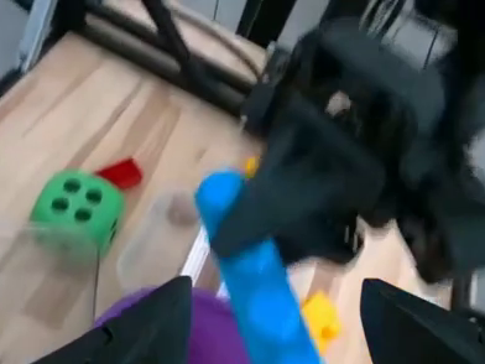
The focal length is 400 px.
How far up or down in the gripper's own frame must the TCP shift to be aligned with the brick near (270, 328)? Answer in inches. down: 2.1 inches
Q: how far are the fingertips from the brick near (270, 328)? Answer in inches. 3.2 inches
